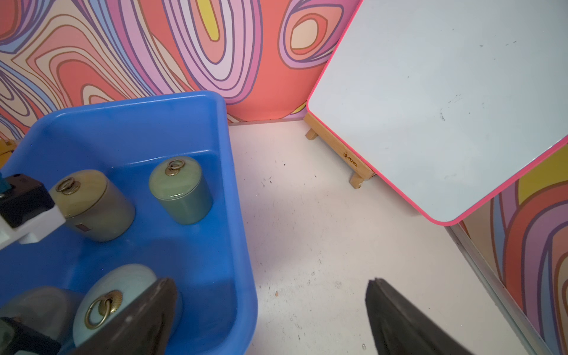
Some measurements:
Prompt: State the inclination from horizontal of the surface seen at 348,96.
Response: roughly 59°

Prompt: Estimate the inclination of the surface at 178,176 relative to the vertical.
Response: roughly 74°

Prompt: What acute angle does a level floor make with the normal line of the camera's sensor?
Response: roughly 51°

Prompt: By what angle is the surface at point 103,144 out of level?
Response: roughly 85°

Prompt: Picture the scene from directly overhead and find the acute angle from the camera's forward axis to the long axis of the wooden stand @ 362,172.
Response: roughly 37°

